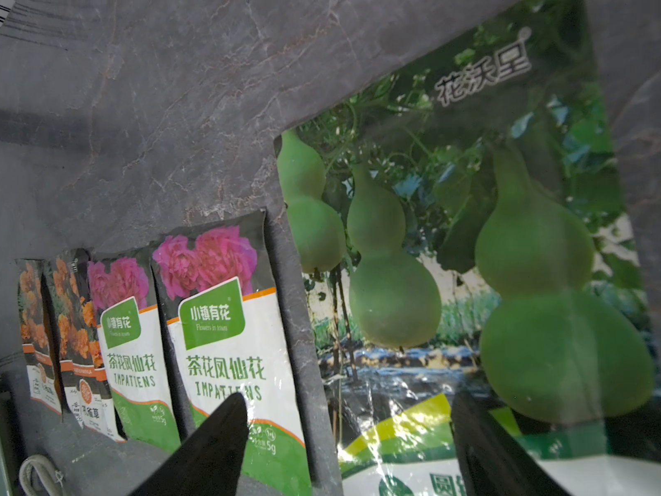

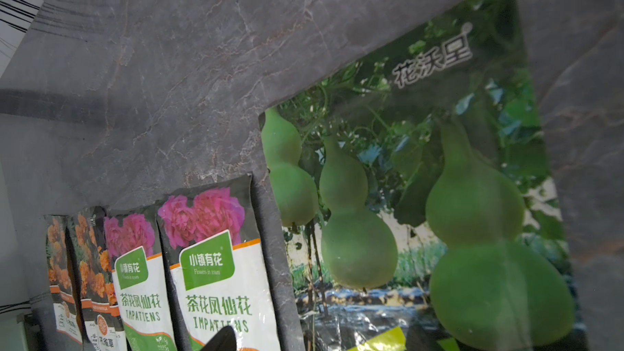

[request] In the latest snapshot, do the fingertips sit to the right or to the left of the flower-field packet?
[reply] Right.
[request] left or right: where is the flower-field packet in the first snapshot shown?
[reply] Left.
